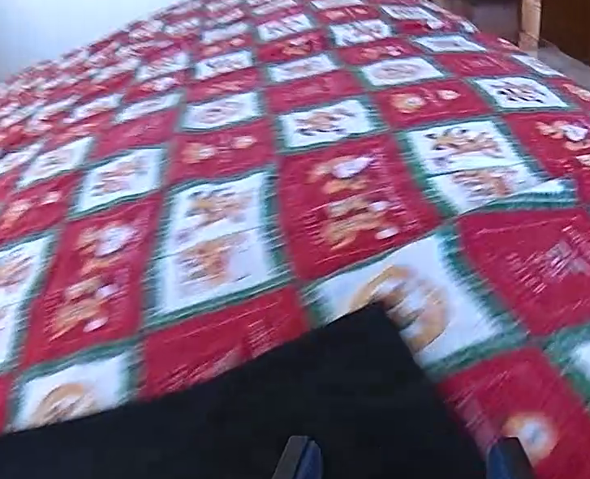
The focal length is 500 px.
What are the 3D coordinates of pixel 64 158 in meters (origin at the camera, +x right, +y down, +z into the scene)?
(-0.259, -0.096, 0.511)

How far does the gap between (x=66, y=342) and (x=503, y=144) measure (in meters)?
0.348

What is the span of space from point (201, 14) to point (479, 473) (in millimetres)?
1107

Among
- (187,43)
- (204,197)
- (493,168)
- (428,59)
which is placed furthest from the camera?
(187,43)

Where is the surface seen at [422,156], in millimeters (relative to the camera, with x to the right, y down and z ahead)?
(95, -65, 369)

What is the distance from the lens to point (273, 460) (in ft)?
0.627

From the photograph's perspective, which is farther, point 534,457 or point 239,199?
point 239,199

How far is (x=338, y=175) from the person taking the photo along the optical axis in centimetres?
37.0

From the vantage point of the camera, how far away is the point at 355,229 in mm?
316

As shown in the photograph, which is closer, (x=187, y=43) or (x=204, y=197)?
(x=204, y=197)

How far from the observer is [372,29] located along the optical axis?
2.198 ft

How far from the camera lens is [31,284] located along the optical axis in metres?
0.353

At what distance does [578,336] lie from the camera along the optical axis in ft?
0.654

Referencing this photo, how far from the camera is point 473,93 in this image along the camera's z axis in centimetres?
44.8

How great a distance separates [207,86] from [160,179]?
22.1 cm

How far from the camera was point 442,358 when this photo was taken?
0.214 m

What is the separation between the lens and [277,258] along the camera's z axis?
0.311 metres

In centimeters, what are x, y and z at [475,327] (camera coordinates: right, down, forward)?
(8.6, 4.1, 22.3)

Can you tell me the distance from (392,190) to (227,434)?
0.666ft

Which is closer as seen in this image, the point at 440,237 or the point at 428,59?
the point at 440,237

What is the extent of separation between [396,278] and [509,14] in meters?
3.870

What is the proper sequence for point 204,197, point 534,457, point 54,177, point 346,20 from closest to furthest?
point 534,457 < point 204,197 < point 54,177 < point 346,20
